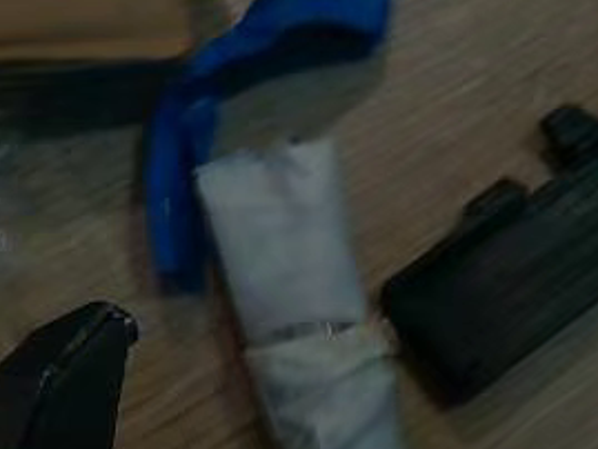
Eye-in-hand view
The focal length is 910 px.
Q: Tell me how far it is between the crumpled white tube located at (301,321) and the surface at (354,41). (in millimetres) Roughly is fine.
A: 72
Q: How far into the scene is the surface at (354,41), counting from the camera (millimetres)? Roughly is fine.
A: 196
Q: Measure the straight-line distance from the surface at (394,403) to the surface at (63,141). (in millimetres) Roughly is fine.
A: 88
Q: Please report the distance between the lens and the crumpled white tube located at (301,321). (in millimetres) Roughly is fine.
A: 152
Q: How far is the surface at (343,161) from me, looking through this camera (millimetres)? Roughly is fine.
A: 185
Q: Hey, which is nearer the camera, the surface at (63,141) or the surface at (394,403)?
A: surface at (394,403)
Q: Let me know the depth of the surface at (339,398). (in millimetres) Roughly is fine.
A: 146
